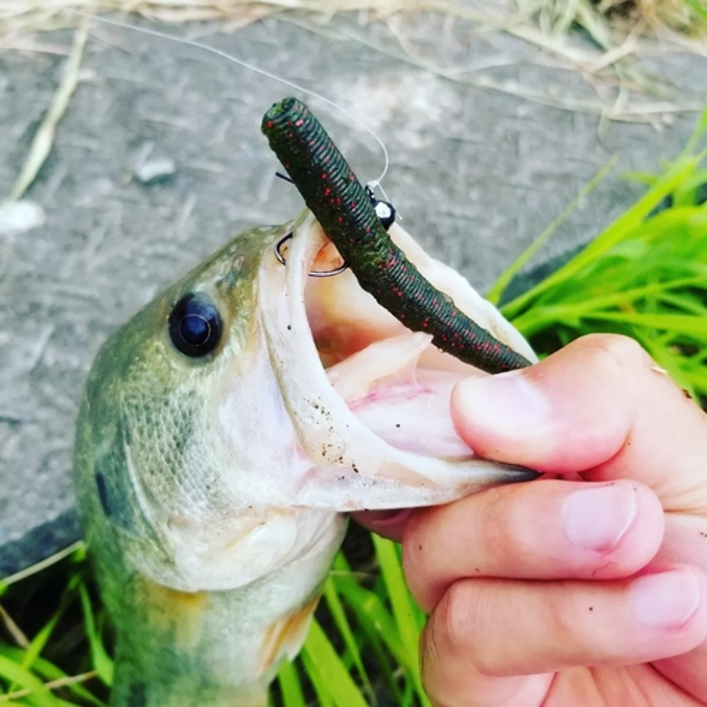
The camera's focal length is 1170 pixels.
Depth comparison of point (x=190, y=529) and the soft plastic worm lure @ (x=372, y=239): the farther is point (x=190, y=529).
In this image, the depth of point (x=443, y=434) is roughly 25.8cm.
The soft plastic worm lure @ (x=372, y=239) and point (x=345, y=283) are 3.9cm apart.
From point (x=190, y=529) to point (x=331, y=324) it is 5.7cm.
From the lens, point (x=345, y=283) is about 26.0cm away.
